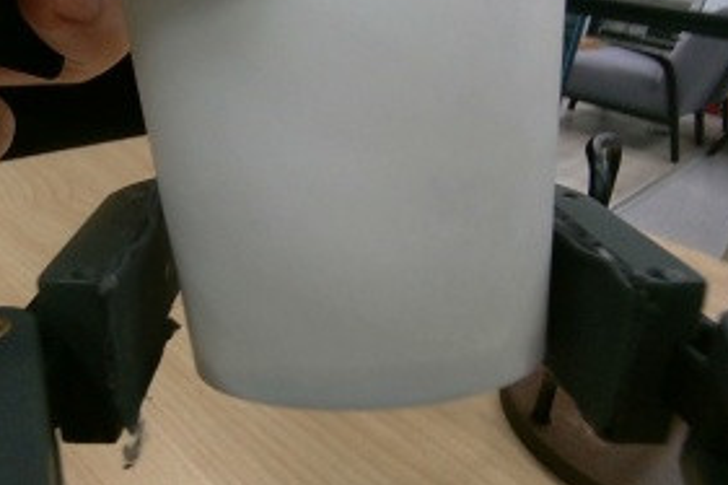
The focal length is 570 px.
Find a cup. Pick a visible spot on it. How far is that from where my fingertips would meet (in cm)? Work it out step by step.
Where the fingertips would meet: pixel (340, 219), depth: about 11.2 cm
Cup: pixel (345, 149), depth: about 5.9 cm
Forward = object depth - fingertip depth = 5.9 - 11.2 = -5.3 cm
Right of the fingertips: about -0.4 cm
Down from the fingertips: about -1.0 cm
Total distance = sqrt(forward^2 + right^2 + down^2) = sqrt((-5.3)^2 + (-0.4)^2 + (-1.0)^2) = 5.4 cm
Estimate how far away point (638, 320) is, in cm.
6.7
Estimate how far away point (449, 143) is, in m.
0.06
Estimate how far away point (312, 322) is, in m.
0.07
